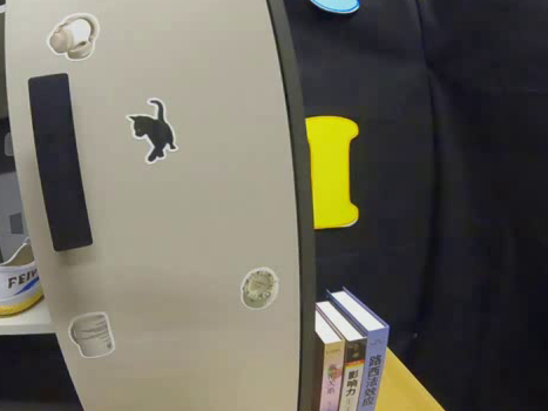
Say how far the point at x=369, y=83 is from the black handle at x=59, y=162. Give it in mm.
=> That's roughly 819 millimetres.
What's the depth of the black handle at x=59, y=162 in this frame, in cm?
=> 25.8 centimetres from the camera.
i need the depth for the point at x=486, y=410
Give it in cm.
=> It's 77.4 centimetres away.
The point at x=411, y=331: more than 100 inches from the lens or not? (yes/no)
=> no
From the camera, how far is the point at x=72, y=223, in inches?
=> Roughly 10.5 inches from the viewpoint.
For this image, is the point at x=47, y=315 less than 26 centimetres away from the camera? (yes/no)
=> no
